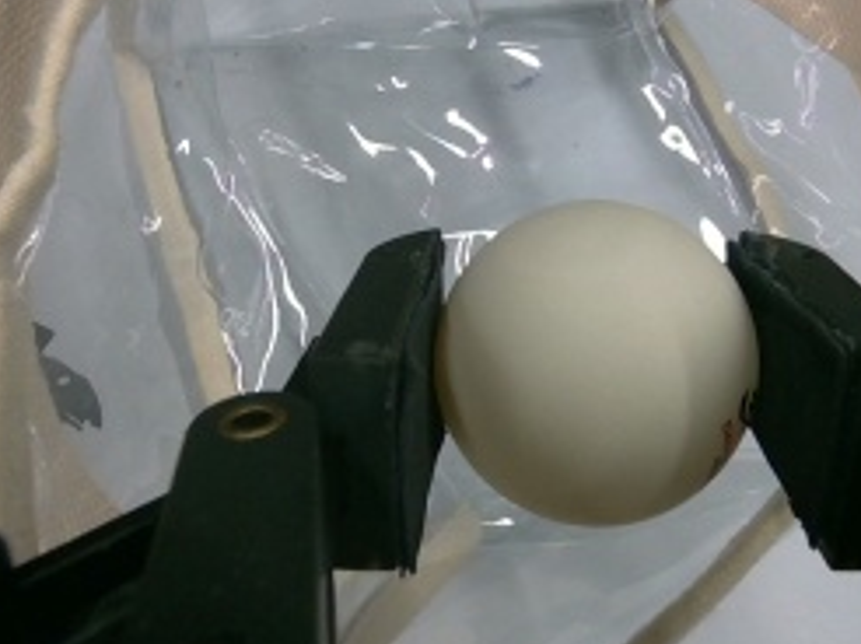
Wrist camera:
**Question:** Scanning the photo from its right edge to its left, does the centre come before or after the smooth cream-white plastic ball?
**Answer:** after

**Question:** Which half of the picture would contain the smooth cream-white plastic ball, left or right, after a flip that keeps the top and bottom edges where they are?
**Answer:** left

